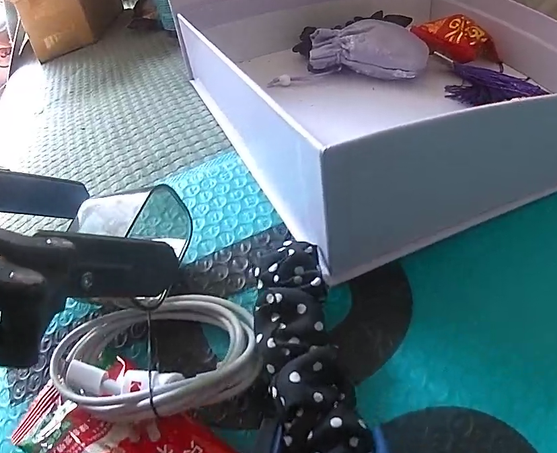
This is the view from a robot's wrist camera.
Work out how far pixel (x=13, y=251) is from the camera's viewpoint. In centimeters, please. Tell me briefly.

Pixel (x=13, y=251) has a depth from the camera of 10.7 cm.

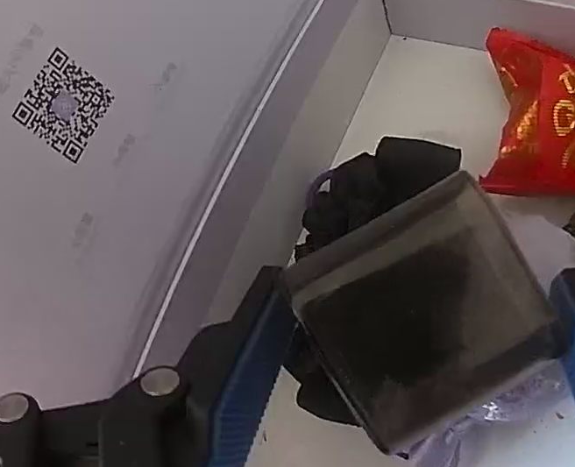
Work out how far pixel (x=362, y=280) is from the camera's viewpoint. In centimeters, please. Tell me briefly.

Pixel (x=362, y=280) has a depth from the camera of 11.5 cm.

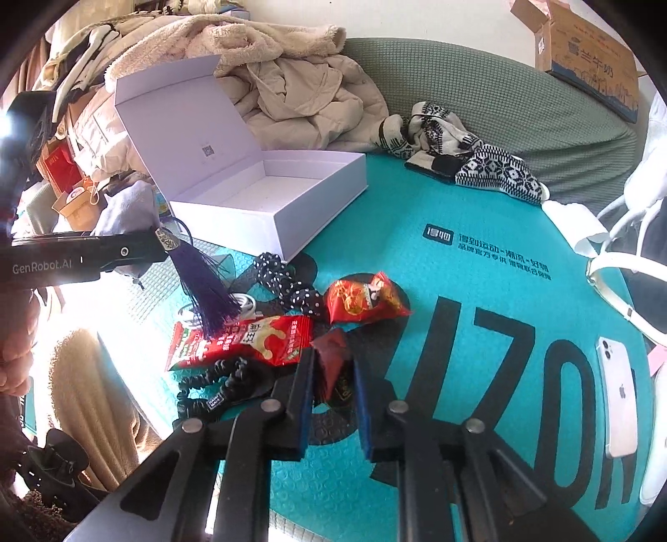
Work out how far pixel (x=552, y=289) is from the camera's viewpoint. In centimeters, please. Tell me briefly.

Pixel (x=552, y=289) has a depth from the camera of 23.2 cm.

